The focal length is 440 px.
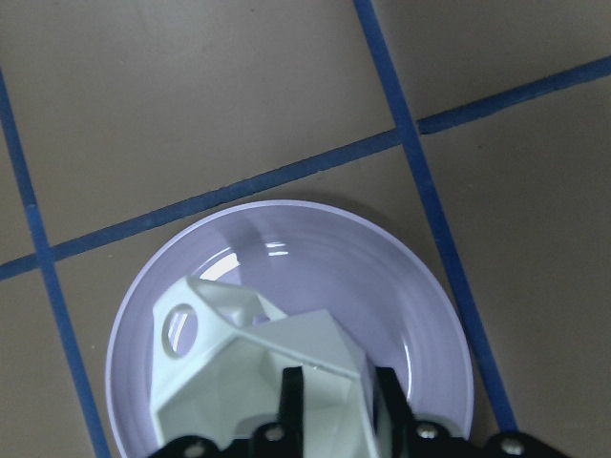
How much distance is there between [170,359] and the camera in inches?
6.94

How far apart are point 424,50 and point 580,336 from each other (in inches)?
7.29

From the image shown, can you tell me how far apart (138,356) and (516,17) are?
0.970 ft

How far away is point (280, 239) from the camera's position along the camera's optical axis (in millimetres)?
259

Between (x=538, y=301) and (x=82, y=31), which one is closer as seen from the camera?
(x=538, y=301)

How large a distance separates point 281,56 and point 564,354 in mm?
237

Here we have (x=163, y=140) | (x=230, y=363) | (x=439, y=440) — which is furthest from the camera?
(x=163, y=140)

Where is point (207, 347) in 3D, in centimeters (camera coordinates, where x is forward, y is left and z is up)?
(17.1, 4.0, -4.6)

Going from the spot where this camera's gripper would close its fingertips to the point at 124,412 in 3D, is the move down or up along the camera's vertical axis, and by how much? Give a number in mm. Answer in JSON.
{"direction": "down", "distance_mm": 49}

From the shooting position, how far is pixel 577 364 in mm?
245

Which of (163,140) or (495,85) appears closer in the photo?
(495,85)

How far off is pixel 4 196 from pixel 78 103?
3.08 inches

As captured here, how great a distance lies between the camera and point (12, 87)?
28.7 cm

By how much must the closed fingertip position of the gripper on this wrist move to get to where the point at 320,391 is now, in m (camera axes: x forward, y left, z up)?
(0.010, 0.008, -0.005)

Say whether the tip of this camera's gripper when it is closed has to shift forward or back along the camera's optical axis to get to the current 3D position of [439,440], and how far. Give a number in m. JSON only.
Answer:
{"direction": "back", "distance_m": 0.051}

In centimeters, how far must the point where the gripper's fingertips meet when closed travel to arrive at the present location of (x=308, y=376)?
1.4

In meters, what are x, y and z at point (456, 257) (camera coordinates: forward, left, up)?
(0.253, -0.084, -0.017)

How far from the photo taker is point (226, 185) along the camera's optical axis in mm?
270

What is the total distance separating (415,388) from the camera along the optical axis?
0.249 m

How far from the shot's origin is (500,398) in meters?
0.250

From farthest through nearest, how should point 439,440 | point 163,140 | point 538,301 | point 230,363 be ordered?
1. point 163,140
2. point 538,301
3. point 230,363
4. point 439,440

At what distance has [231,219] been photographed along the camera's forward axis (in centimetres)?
25.3

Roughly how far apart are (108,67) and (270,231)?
149 mm

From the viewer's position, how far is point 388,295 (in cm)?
25.0

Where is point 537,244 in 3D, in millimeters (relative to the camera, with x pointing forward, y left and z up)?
(249, -128, -9)

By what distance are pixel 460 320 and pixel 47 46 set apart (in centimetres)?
30.9

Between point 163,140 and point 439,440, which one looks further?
point 163,140
